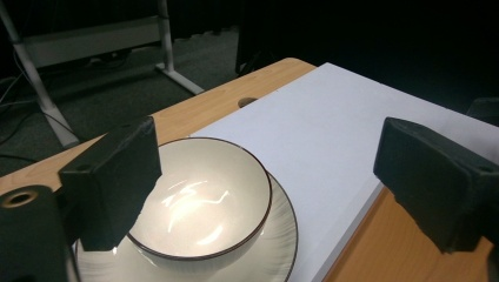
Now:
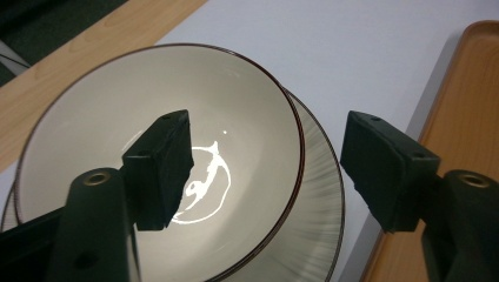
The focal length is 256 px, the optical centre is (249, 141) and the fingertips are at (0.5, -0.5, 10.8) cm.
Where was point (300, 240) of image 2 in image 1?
[264, 274]
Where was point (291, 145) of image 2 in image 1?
[264, 202]
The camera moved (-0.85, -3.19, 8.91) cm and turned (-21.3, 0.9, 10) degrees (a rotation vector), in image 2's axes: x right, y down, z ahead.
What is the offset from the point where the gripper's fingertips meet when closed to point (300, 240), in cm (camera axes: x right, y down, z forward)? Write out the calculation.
Match in image 1: (264, 274)
Lens distortion: small
With the camera's turn undone = (264, 274) rotated by (21.3, -0.9, -10) degrees = (271, 165)
Disparity in y = 165 − 240 = -75 px
Pixels from centre = 165 − 141 = 24 px
Depth = (focal length × move down − pixels from centre × move ahead) / disparity = (256 × (-3.19) − 24 × 8.91) / (-75) = (-816.64 − 213.84) / (-75) = -1030.48 / (-75) = 13.7 cm
Right of the camera = (x − centre x) × depth / focal length = (300 − 249) × 13.7 / 256 = 2.7 cm
Down from the camera = (y − centre y) × depth / focal length = (240 − 141) × 13.7 / 256 = 5.3 cm
From the fingertips = (right, down, depth) − fingertips = (2.7, 5.3, 13.7) − (0.5, -0.5, 10.8) = (2.2, 5.8, 2.9) cm
Is that point where the fingertips would close? no
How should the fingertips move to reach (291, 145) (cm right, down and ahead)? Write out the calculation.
Match in image 1: (264, 202)
Lens distortion: small
With the camera's turn undone = (264, 202) rotated by (21.3, -0.9, -10) degrees = (262, 103)
Disparity in y = 103 − 145 = -42 px
Pixels from centre = 103 − 141 = -38 px
Depth = (focal length × move down − pixels from centre × move ahead) / disparity = (256 × (-3.19) − (-38) × 8.91) / (-42) = (-816.64 − (-338.58)) / (-42) = -478.06 / (-42) = 11.4 cm
Right of the camera = (x − centre x) × depth / focal length = (291 − 249) × 11.4 / 256 = 1.9 cm
Down from the camera = (y − centre y) × depth / focal length = (145 − 141) × 11.4 / 256 = 0.2 cm
From the fingertips = (right, down, depth) − fingertips = (1.9, 0.2, 11.4) − (0.5, -0.5, 10.8) = (1.4, 0.7, 0.6) cm
Is that point where the fingertips would close? yes
